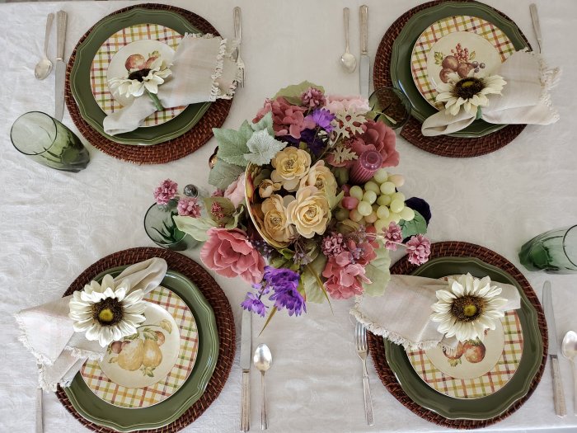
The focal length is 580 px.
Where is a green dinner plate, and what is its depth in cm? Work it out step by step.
Location: (181, 395)
Edge pixels: (109, 426), (211, 308)
Size in the image = sqrt((211 - 109)**2 + (426 - 308)**2) = 156 px
Real size ~ 27.3 cm
Distance from the camera = focal length * real size / size in the image = 580 * 27.3 / 156 = 101.5 cm
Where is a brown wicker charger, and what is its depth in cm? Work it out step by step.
Location: (381, 348)
Edge pixels: (422, 417), (491, 251)
Size in the image = sqrt((491 - 422)**2 + (417 - 251)**2) = 180 px
Real size ~ 32.4 cm
Distance from the camera = focal length * real size / size in the image = 580 * 32.4 / 180 = 104.4 cm
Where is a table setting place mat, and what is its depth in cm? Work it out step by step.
Location: (448, 369)
Edge pixels: (438, 424), (504, 259)
Size in the image = sqrt((504 - 438)**2 + (424 - 259)**2) = 178 px
Real size ~ 30.9 cm
Distance from the camera = focal length * real size / size in the image = 580 * 30.9 / 178 = 100.7 cm
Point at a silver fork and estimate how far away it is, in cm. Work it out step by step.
Location: (365, 374)
Edge pixels: (358, 322), (370, 425)
Size in the image = sqrt((370 - 358)**2 + (425 - 322)**2) = 104 px
Real size ~ 18.6 cm
Distance from the camera = focal length * real size / size in the image = 580 * 18.6 / 104 = 103.7 cm
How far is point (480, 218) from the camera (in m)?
1.10
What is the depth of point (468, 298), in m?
0.92
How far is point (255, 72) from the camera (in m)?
1.16
